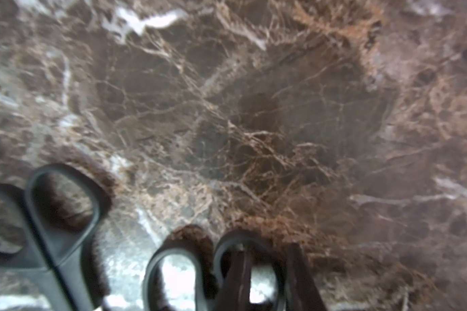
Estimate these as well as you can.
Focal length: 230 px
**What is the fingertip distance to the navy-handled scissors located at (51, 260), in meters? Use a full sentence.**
The navy-handled scissors located at (51, 260) lies roughly 0.092 metres from the fingertips.

